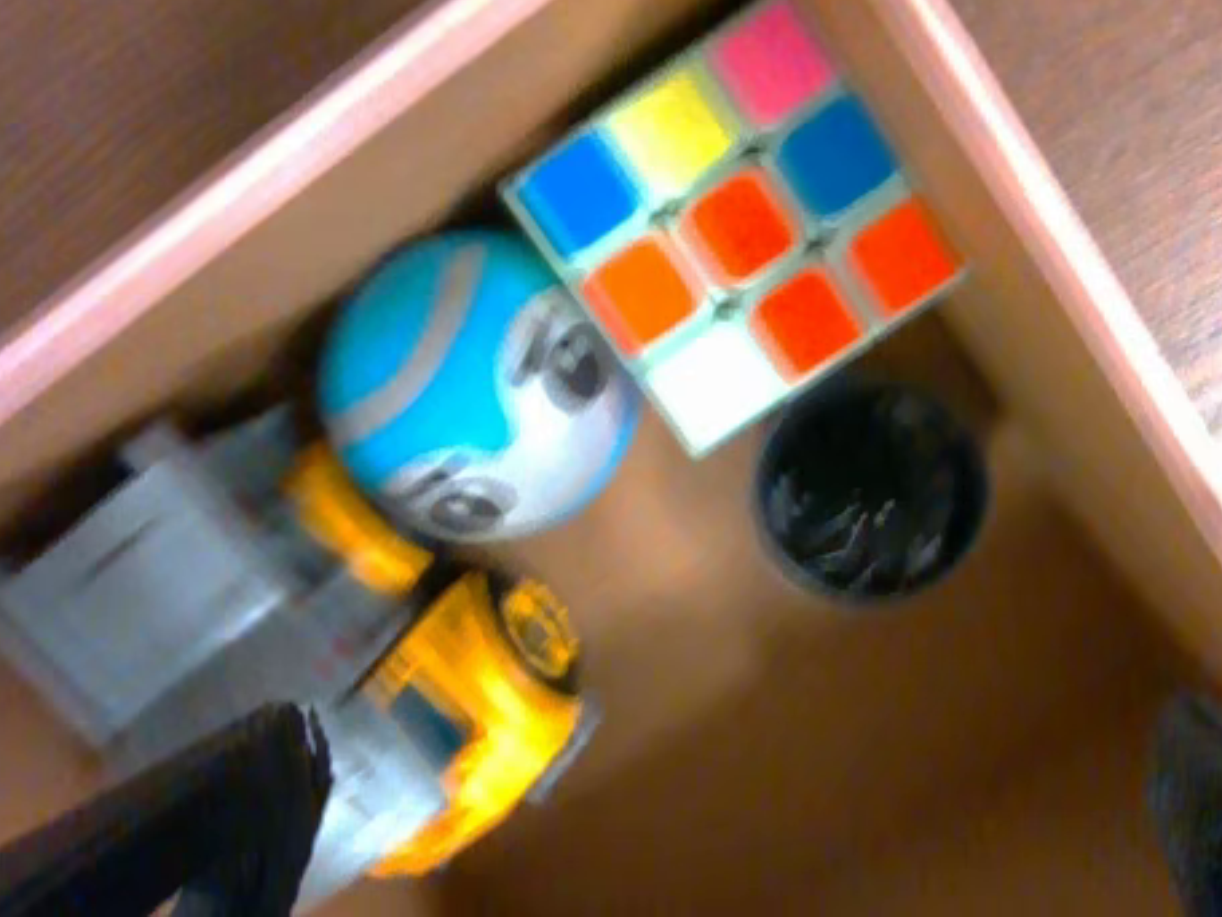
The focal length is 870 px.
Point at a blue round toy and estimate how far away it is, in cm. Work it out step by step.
Location: (475, 390)
Opposite edges: (376, 272), (560, 519)
Apparent span = sqrt((560 - 376)^2 + (519 - 272)^2) = 308 px
Actual span: about 5.9 cm
Depth = focal length * actual span / apparent span = 870 * 5.9 / 308 = 16.7 cm
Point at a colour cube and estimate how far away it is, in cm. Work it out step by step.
Location: (730, 223)
Opposite edges: (638, 87), (835, 365)
Apparent span = sqrt((835 - 638)^2 + (365 - 87)^2) = 341 px
Actual span: about 5.9 cm
Depth = focal length * actual span / apparent span = 870 * 5.9 / 341 = 15.1 cm
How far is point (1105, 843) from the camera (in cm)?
19.4
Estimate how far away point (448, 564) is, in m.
0.213
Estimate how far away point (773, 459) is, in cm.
19.5
